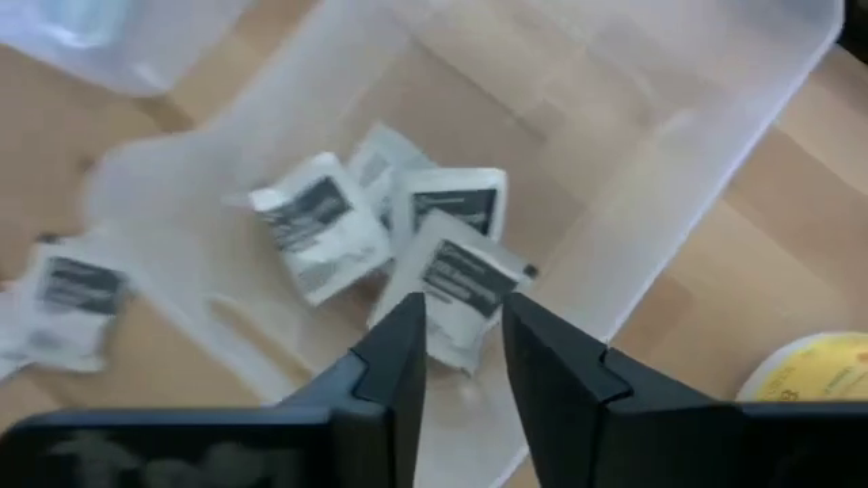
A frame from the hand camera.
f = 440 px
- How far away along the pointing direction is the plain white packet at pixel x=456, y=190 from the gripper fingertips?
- 8.2 centimetres.
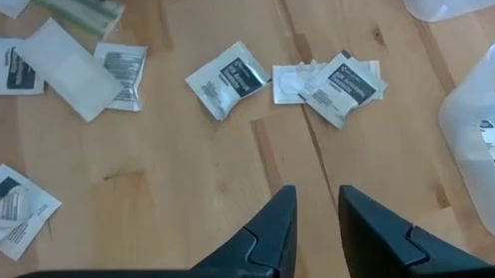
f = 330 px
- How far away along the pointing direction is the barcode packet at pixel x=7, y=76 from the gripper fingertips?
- 16.8 centimetres.
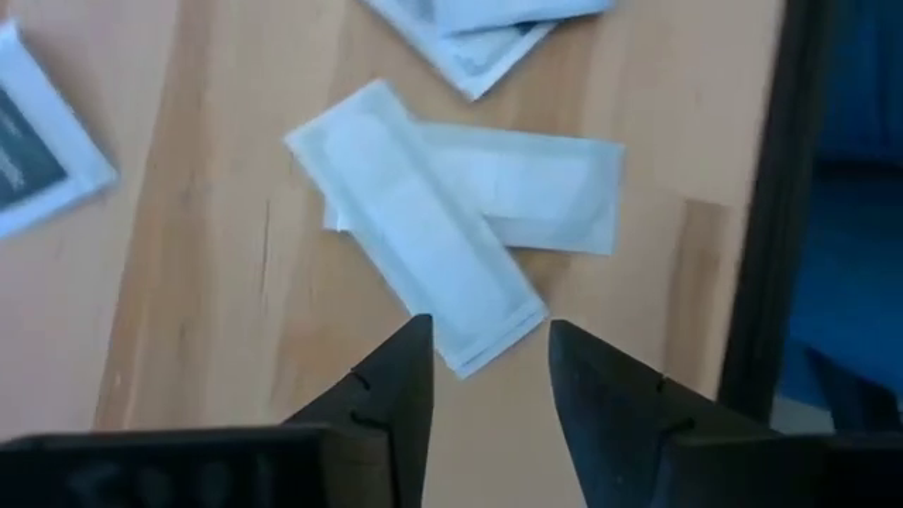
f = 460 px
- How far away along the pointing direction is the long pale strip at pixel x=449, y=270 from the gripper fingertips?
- 3.1 centimetres.
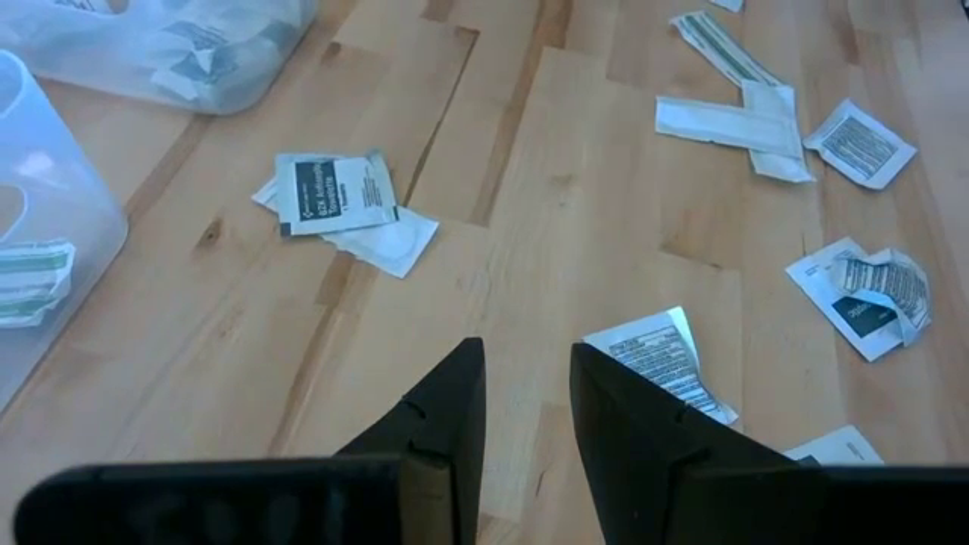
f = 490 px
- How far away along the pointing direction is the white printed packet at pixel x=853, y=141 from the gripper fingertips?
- 21.6 centimetres.
